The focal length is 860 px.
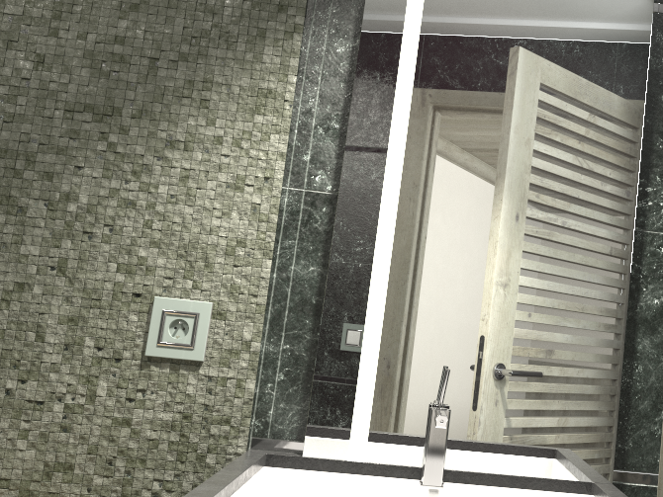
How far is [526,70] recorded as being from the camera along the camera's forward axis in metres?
1.95

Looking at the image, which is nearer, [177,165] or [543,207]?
[543,207]

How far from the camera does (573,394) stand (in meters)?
1.88

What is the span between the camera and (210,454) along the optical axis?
6.54 feet

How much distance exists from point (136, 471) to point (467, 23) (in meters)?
1.23

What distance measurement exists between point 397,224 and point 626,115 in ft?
1.95

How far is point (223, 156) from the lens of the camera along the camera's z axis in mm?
2052

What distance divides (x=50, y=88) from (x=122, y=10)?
0.77ft

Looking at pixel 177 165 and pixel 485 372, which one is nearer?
pixel 485 372

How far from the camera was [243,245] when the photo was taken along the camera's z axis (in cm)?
203

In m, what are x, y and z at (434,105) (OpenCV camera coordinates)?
(0.23, -0.33, 1.97)

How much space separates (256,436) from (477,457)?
483mm

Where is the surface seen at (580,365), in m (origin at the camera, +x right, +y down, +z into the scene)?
(0.55, 0.26, 1.88)

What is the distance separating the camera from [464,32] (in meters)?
1.98

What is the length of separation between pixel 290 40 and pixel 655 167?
91cm

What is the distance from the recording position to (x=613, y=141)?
1.92 metres

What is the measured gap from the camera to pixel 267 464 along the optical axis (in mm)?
1932

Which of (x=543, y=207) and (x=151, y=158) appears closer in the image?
(x=543, y=207)

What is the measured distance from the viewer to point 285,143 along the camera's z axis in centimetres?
204

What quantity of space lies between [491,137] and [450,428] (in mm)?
657

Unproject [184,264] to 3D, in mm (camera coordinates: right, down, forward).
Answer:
(-314, 33, 2035)
